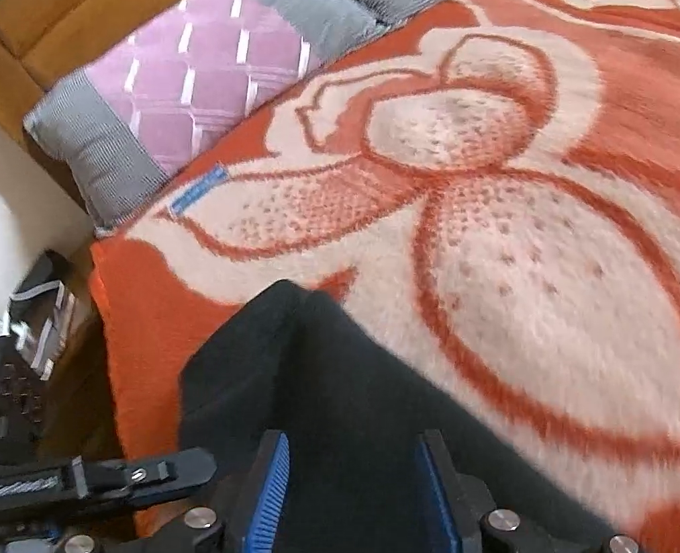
How far away does the surface at (591, 196) sit from the point where this was shot? Measure in mm. No need to be exact. Number only. -> 235
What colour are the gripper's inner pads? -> The gripper's inner pads are blue.
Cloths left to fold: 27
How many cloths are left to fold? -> There are 27 cloths left to fold.
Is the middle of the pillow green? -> No, it's pink.
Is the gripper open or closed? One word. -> Open
